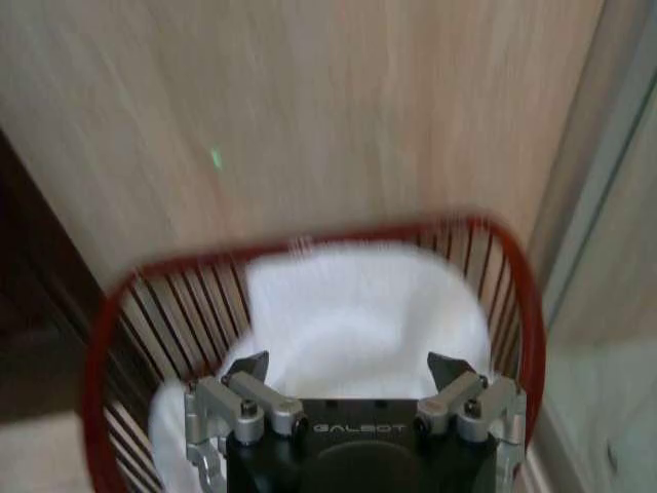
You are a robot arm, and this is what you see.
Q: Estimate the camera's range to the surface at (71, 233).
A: Around 32.3 centimetres
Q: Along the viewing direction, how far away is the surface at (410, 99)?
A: Around 29.0 centimetres
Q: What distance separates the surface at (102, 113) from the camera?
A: Around 27.6 centimetres
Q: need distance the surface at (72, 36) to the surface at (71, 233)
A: Around 14.7 centimetres
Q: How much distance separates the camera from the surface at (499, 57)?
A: Around 27.6 centimetres
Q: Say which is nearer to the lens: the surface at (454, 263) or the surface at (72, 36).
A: The surface at (72, 36)
